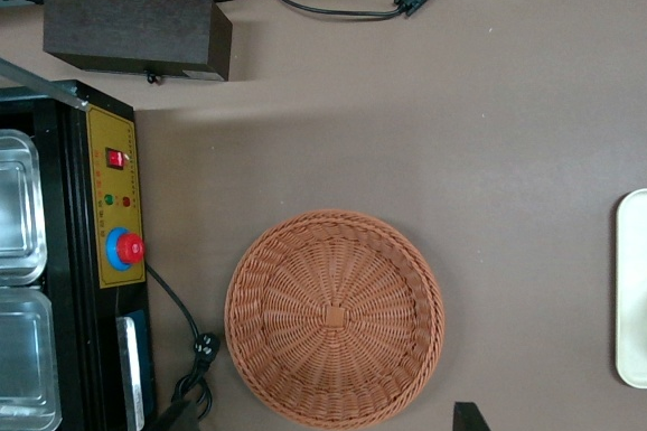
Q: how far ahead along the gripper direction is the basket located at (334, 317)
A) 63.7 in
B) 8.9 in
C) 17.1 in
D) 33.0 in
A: C
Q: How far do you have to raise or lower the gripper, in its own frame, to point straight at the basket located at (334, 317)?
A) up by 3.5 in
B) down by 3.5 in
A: B
